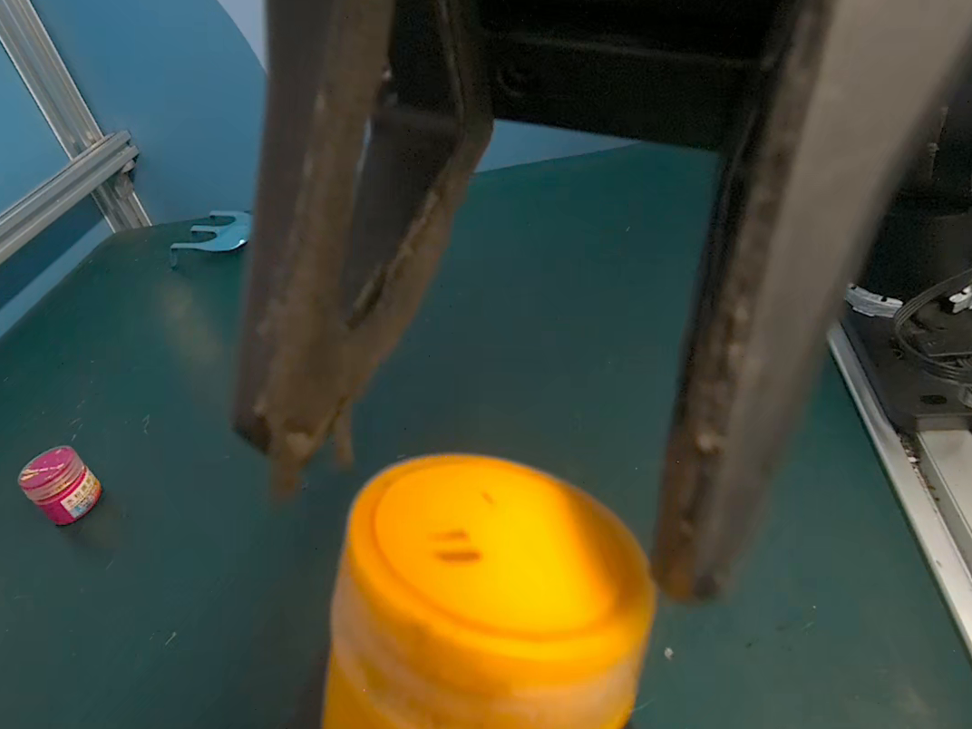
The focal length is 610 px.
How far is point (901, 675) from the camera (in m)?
0.220
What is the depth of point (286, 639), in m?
0.281
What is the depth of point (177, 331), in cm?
51.3
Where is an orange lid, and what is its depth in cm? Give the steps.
Position in the image: (488, 556)
Edge pixels: (346, 563), (648, 577)
Apparent size = √((648 - 346)² + (577 - 563)²) = 302 px
Actual size ≈ 3.2 cm
Depth = focal length × actual size / apparent size = 610 × 3.2 / 302 = 6.5 cm
